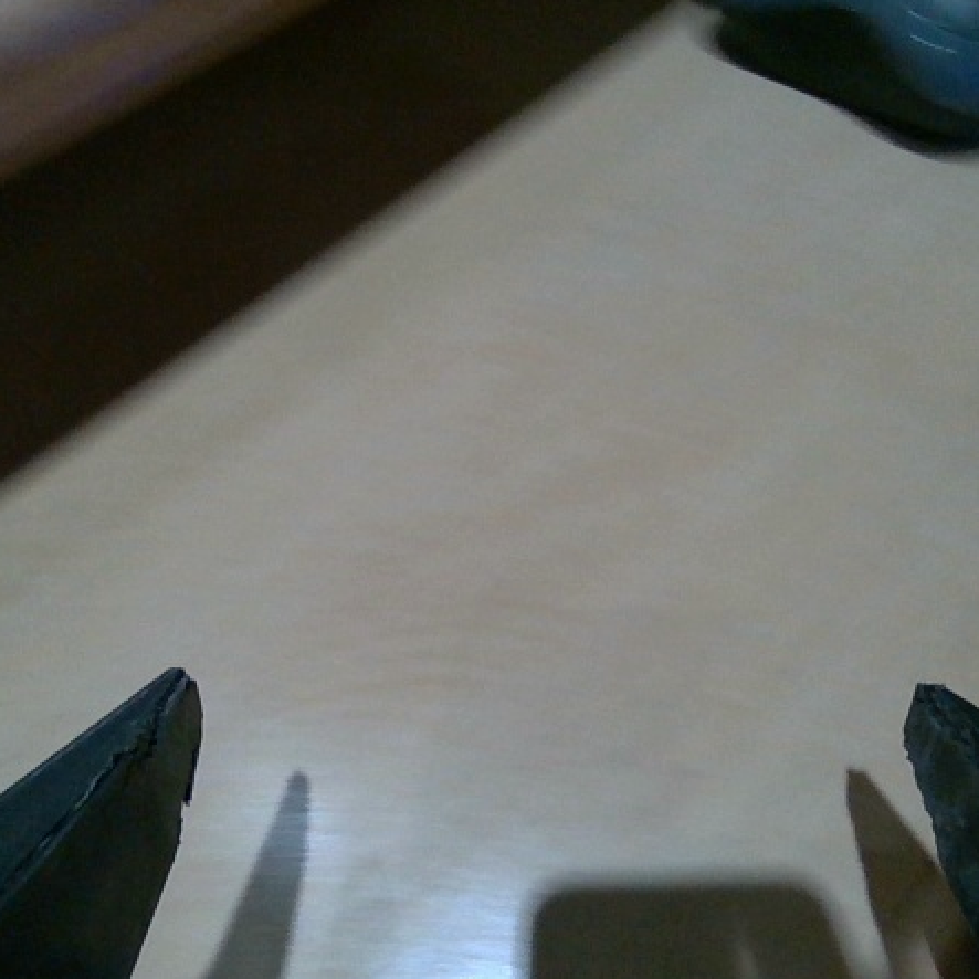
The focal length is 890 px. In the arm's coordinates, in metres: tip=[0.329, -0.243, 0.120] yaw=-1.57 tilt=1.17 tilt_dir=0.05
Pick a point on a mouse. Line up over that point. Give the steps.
Mouse: at (933, 58)
Going straight down, the gripper lands at: (557, 839)
Error right in the image: about 0.096 m
Error up in the image: about 0.168 m
Image right, in the arm's axes = (cos(yaw), sin(yaw)) = (cos(-1.57), sin(-1.57)) = (0.001, -1.000)
Image up, in the arm's axes = (-sin(yaw), cos(yaw)) = (1.000, 0.001)
Move = error right * image right + error up * image up = 0.096 * (0.001, -1.000) + 0.168 * (1.000, 0.001) = (0.168, -0.096) m
New position = tip + move = (0.329, -0.243) + (0.168, -0.096) = (0.497, -0.339) m
Distance to move = sqrt(0.168^2 + (-0.096)^2) = 0.193 m
Lined up to begin with (within 0.02 m)? 0.193 >= 0.02, so no
